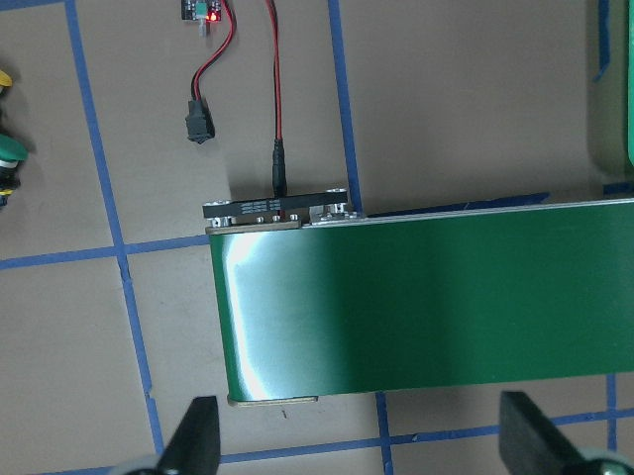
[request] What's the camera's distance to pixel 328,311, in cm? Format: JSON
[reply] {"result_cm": 38.9}
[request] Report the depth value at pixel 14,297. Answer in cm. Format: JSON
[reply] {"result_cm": 46.5}
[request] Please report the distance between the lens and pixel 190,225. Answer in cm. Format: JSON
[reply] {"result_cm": 45.1}
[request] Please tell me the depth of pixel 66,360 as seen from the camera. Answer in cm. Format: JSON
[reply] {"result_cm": 47.6}
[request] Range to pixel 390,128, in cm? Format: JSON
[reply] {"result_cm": 43.5}
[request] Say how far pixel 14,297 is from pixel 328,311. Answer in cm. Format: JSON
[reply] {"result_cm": 32.6}
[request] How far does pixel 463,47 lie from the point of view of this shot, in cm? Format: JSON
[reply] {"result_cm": 42.3}
